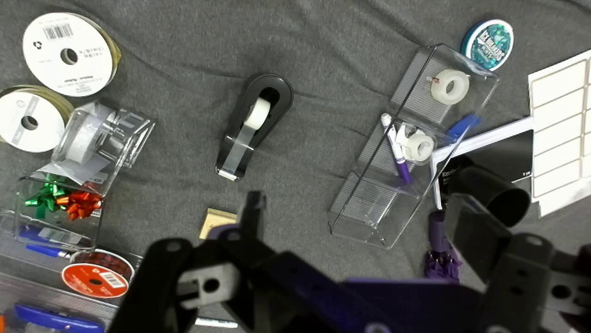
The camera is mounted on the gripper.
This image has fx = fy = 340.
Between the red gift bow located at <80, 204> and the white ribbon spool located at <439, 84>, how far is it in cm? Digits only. 57.2
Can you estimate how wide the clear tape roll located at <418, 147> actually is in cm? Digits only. 5.2
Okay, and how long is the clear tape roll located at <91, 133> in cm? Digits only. 7.6
